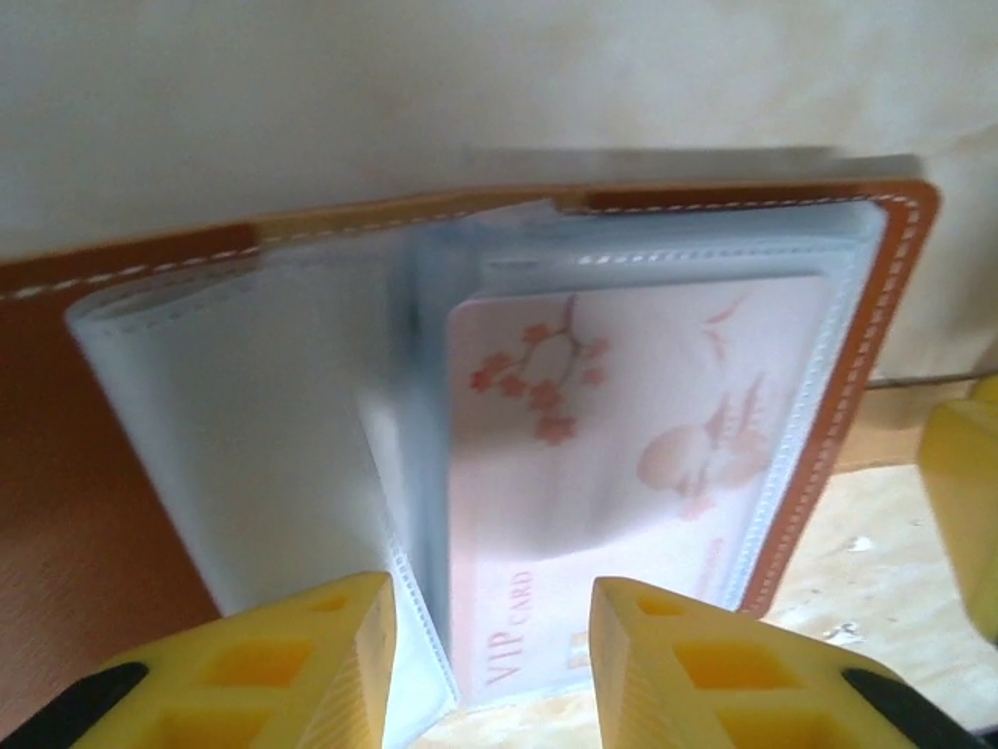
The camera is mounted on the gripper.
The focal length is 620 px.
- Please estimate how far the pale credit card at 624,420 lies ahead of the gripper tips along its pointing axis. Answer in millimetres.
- Close to 10mm.
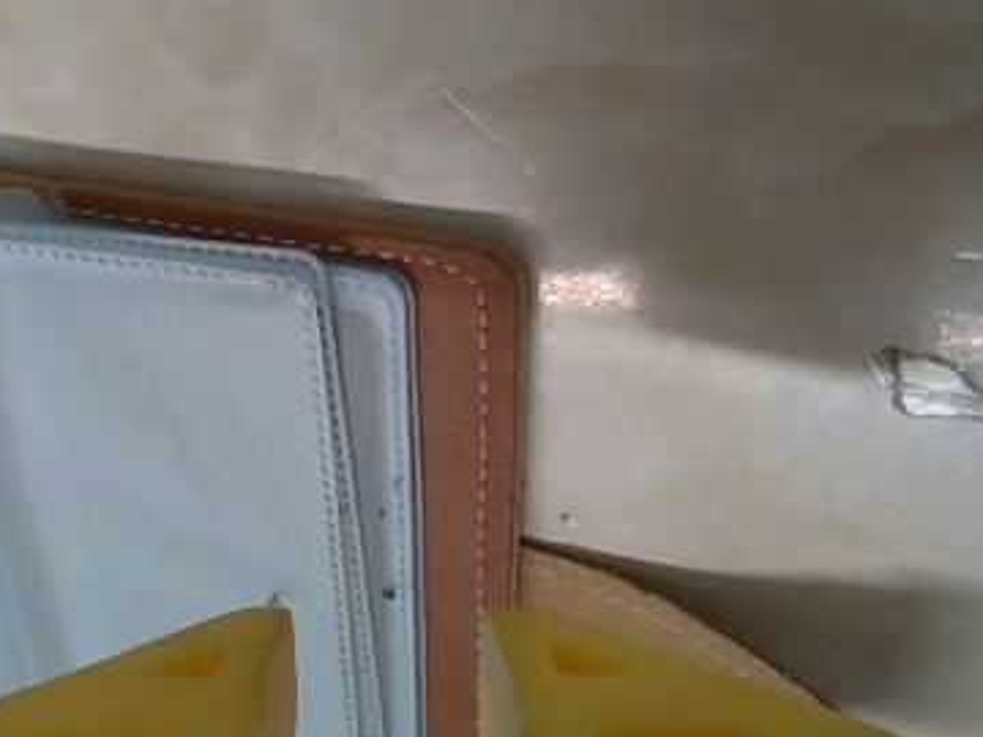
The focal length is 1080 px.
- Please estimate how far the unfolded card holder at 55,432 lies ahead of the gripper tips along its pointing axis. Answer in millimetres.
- Close to 47mm.
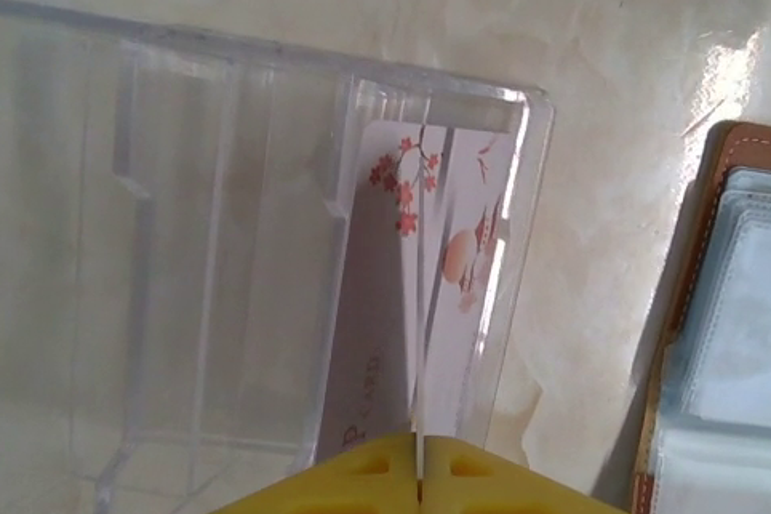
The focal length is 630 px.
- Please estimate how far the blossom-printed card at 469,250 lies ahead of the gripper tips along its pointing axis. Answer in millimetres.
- Close to 58mm.
